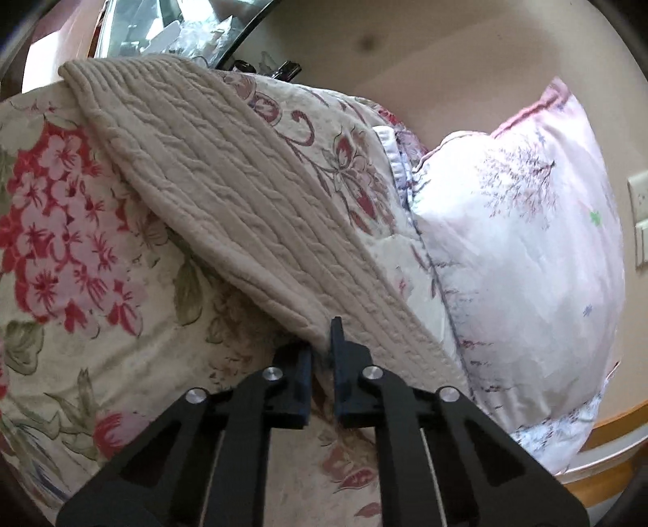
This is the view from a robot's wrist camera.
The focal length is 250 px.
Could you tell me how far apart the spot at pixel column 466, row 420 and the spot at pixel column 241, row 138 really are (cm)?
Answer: around 14.4 centimetres
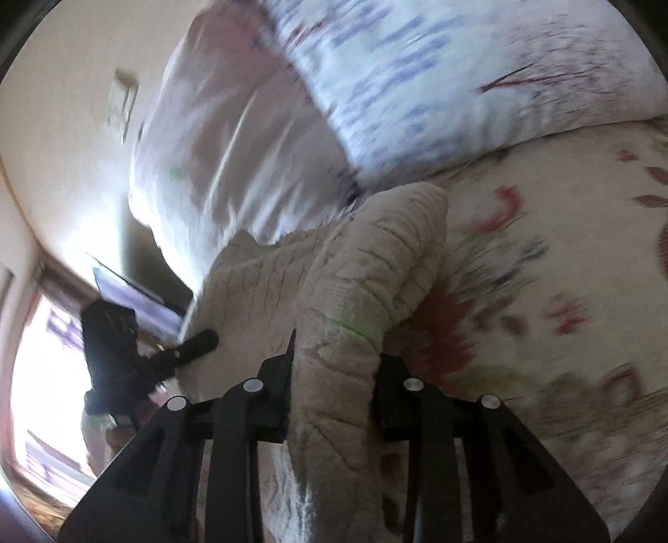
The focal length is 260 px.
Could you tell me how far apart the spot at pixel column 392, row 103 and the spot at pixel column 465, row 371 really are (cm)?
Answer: around 19.6 centimetres
